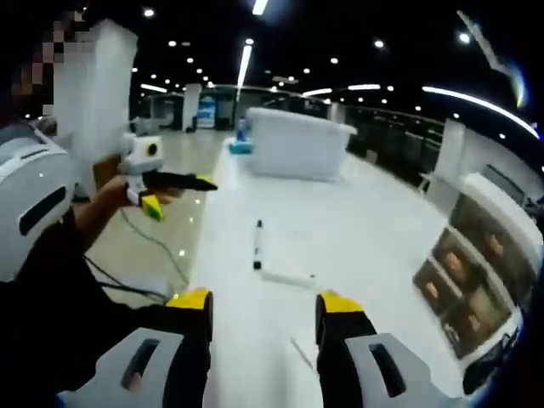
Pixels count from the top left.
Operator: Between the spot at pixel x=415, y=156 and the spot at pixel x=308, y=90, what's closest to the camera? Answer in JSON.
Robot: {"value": "spot at pixel x=415, y=156"}
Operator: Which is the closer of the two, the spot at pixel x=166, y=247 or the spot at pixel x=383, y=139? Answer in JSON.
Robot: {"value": "spot at pixel x=166, y=247"}
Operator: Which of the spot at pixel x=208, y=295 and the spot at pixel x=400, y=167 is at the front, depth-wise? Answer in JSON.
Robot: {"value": "spot at pixel x=208, y=295"}
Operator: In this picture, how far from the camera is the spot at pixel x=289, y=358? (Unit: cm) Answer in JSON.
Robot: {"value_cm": 16}
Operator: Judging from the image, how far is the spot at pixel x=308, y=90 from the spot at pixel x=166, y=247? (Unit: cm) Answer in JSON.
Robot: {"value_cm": 653}
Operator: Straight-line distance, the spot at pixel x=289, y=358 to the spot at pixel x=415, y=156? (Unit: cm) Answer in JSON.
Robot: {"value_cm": 581}
